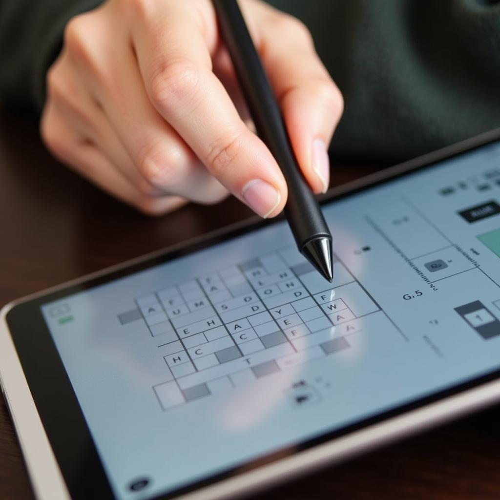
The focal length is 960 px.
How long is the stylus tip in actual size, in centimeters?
1.3 cm
